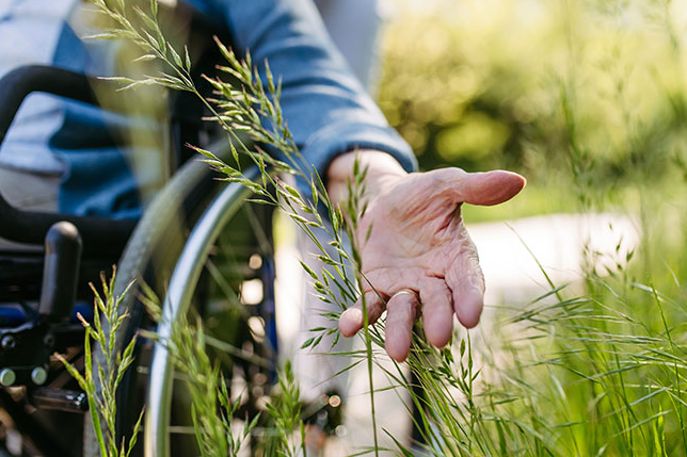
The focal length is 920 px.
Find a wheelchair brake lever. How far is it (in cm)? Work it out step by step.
Pixel: (60, 273)
Endpoints: (53, 325), (66, 222)
Size in the image = √((66 - 53)² + (325 - 222)²) = 104 px
True size ≈ 10.5 cm
Distance from the camera = focal length × true size / size in the image = 920 × 10.5 / 104 = 92.9 cm
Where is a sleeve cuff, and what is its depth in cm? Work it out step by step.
Pixel: (350, 142)
Endpoints: (302, 153), (405, 142)
Size in the image = √((405 - 302)² + (153 - 142)²) = 104 px
True size ≈ 10.4 cm
Distance from the camera = focal length × true size / size in the image = 920 × 10.4 / 104 = 92.0 cm
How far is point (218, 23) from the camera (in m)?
1.129
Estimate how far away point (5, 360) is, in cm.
89.4
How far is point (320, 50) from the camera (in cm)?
105.4
